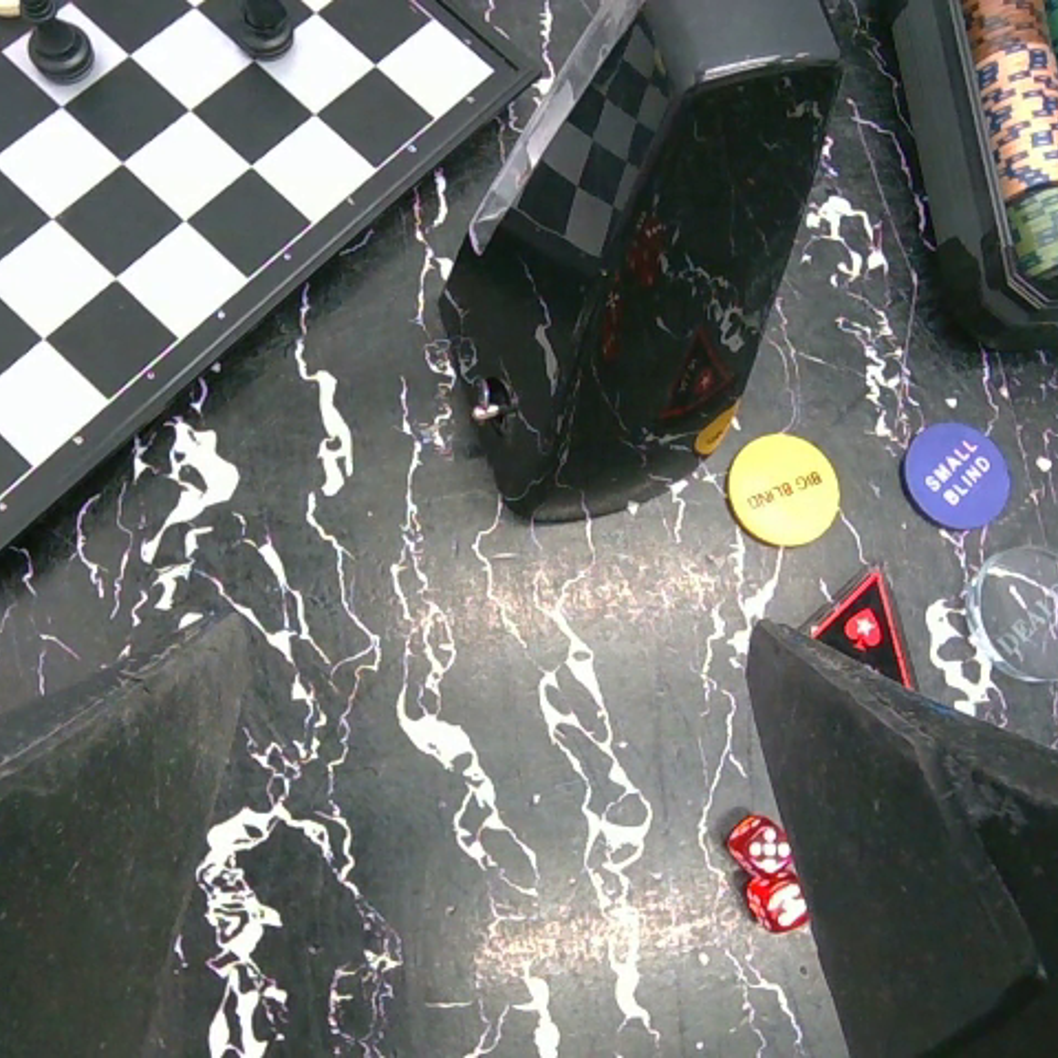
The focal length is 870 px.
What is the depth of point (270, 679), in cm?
32.8
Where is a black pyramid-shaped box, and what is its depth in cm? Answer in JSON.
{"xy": [633, 245], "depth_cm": 20.9}
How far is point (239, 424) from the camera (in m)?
0.347
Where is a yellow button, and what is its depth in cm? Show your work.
Location: (781, 488)
Opposite edges: (741, 449), (825, 533)
Apparent size = sqrt((825 - 741)^2 + (533 - 449)^2) = 119 px
Actual size ≈ 4.9 cm
Depth = focal length * actual size / apparent size = 870 * 4.9 / 119 = 35.8 cm
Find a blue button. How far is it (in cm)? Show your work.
Location: (957, 468)
Opposite edges: (956, 424), (956, 530)
Apparent size = 530 - 424 = 106 px
Actual size ≈ 4.7 cm
Depth = focal length * actual size / apparent size = 870 * 4.7 / 106 = 38.6 cm
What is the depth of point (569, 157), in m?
0.219
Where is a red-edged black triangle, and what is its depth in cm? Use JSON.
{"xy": [865, 624], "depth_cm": 34.9}
